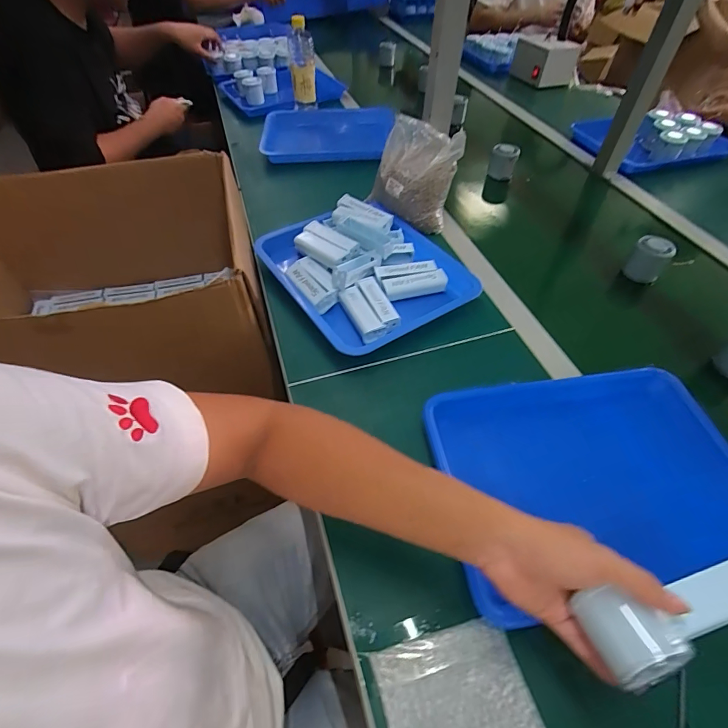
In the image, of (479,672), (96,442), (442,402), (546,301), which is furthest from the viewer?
(546,301)

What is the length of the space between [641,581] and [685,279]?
42.84 inches

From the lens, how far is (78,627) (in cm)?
20.7

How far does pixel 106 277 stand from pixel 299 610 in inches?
29.32

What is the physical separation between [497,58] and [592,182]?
2.686 feet

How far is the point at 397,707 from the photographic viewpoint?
0.343 meters

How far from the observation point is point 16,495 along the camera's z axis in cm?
18.5

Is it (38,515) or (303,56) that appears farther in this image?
(303,56)

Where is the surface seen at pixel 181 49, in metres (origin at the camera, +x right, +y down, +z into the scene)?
(-0.604, -1.044, 1.365)

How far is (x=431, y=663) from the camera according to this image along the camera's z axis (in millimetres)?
363

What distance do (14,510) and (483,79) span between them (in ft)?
5.980

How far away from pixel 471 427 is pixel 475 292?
22.6 centimetres

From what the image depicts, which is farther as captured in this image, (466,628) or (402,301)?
(402,301)

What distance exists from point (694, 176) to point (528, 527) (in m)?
1.174

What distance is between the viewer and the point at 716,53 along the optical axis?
1.486m

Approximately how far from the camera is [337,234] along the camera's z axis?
0.697 metres

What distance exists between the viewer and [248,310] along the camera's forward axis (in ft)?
2.015

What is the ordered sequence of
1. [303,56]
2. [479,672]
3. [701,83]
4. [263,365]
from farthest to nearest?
[701,83] → [303,56] → [263,365] → [479,672]

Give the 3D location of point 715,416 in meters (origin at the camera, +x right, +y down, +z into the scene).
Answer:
(0.868, 0.128, 1.017)

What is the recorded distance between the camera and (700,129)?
3.269ft

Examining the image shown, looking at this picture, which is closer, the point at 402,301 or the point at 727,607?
the point at 727,607

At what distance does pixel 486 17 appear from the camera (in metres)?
1.685

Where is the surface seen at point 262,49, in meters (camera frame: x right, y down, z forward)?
(-0.332, -1.032, 1.350)
